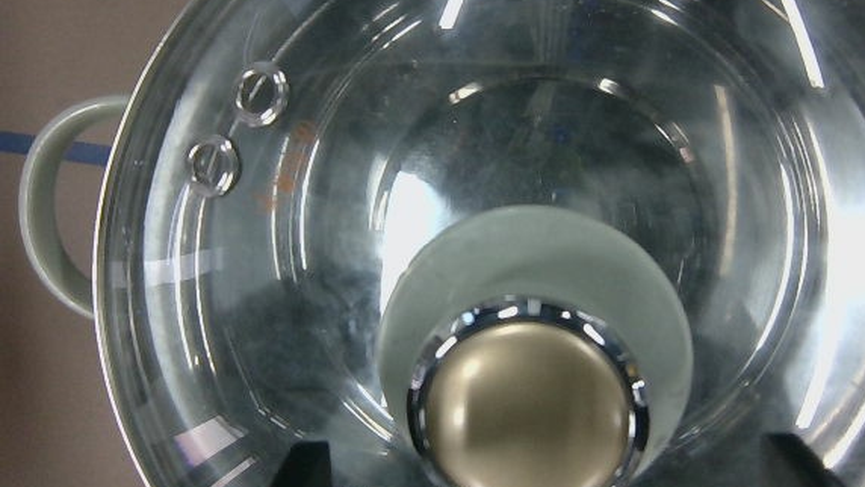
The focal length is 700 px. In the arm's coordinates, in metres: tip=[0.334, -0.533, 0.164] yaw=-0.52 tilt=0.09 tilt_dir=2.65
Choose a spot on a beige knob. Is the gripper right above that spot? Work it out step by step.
Beige knob: pixel (530, 406)
Going straight down, the gripper lands at: (540, 453)
Offset right in the picture: about -0.001 m
Offset up in the picture: about 0.026 m
Picture right, in the arm's axes = (cos(yaw), sin(yaw)) = (cos(-0.52), sin(-0.52)) = (0.868, -0.497)
Picture up, in the arm's axes = (-sin(yaw), cos(yaw)) = (0.497, 0.868)
Move = offset right * picture right + offset up * picture up = -0.001 * (0.868, -0.497) + 0.026 * (0.497, 0.868) = (0.012, 0.023) m
Target = tip + move = (0.334, -0.533) + (0.012, 0.023) = (0.346, -0.510) m
Distance to move = sqrt(0.012^2 + 0.023^2) = 0.026 m
Lined up (within 0.02 m)? 0.026 >= 0.02, so no
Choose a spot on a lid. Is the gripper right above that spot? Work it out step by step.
Lid: pixel (620, 29)
Going straight down, the gripper lands at: (540, 453)
Offset right in the picture: about 0.026 m
Offset up in the picture: about 0.107 m
Picture right, in the arm's axes = (cos(yaw), sin(yaw)) = (cos(-0.52), sin(-0.52)) = (0.868, -0.497)
Picture up, in the arm's axes = (-sin(yaw), cos(yaw)) = (0.497, 0.868)
Move = offset right * picture right + offset up * picture up = 0.026 * (0.868, -0.497) + 0.107 * (0.497, 0.868) = (0.076, 0.080) m
Target = tip + move = (0.334, -0.533) + (0.076, 0.080) = (0.410, -0.453) m
Distance to move = sqrt(0.076^2 + 0.080^2) = 0.110 m
Lined up (within 0.02 m)? 0.110 >= 0.02, so no
